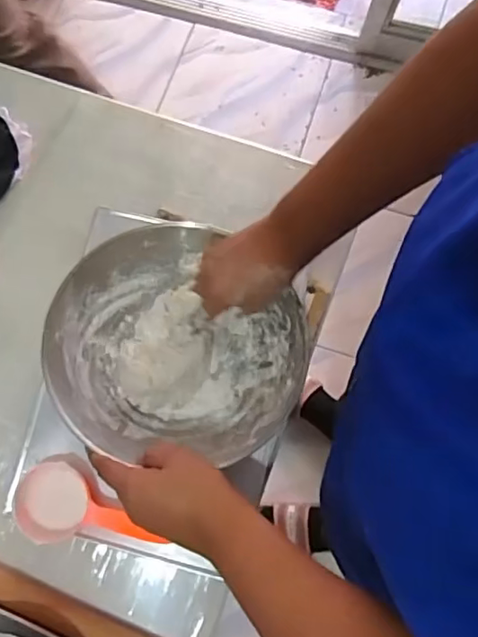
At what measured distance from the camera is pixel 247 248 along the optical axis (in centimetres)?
48.8

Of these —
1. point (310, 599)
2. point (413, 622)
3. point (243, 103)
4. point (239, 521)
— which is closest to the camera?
point (413, 622)

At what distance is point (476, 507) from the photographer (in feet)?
0.764

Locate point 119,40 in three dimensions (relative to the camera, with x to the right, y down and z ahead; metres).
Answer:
(-0.339, -0.781, 1.588)

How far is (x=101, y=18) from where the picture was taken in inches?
64.79

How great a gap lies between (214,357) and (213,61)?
125.0cm

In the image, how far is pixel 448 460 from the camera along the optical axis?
9.71 inches

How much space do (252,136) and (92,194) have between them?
949mm

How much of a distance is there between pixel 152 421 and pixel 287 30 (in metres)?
1.408

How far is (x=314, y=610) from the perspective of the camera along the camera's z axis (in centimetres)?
36.2

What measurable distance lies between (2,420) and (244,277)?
1.033 feet

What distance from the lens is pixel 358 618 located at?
35.7 cm

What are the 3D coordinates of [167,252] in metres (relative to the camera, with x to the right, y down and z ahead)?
(-0.077, -0.070, 0.596)

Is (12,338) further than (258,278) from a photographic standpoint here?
Yes

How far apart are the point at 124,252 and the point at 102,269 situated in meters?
0.029

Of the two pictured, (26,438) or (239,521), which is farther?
(26,438)

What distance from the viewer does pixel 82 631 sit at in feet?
1.691

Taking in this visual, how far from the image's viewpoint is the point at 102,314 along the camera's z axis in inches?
23.37

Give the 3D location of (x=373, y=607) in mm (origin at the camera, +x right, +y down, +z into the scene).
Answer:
(83, 182, 364)

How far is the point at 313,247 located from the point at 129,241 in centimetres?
19.2

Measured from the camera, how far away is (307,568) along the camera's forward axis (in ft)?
1.264

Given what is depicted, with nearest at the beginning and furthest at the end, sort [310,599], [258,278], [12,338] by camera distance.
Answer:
1. [310,599]
2. [258,278]
3. [12,338]

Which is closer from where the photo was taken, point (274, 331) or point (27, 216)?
point (274, 331)
